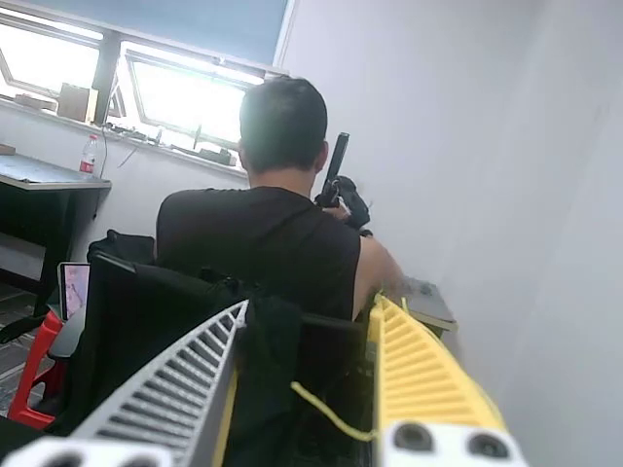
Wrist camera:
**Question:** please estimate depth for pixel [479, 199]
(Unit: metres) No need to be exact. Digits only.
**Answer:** 2.11

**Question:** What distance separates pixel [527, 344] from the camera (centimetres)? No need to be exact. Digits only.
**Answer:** 157

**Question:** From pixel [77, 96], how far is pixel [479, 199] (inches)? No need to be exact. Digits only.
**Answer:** 91

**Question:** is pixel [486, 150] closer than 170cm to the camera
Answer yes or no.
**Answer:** No.

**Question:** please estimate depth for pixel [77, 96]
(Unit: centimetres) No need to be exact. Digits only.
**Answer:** 259

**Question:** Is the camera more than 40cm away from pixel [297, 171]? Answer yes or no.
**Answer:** Yes.

